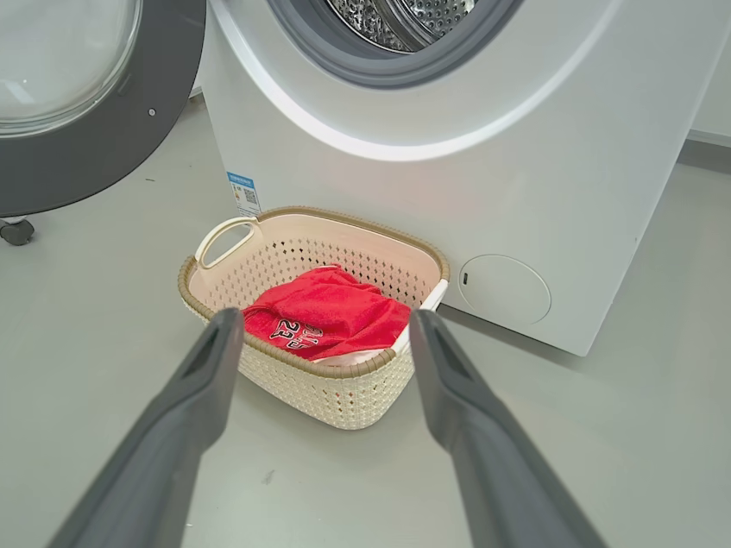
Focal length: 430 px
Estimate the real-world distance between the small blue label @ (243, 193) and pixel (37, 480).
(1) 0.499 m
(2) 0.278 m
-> (1) 0.499 m
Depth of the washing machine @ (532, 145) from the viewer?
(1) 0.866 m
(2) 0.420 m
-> (2) 0.420 m
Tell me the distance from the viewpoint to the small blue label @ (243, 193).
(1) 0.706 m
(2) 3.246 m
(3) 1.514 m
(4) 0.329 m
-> (1) 0.706 m
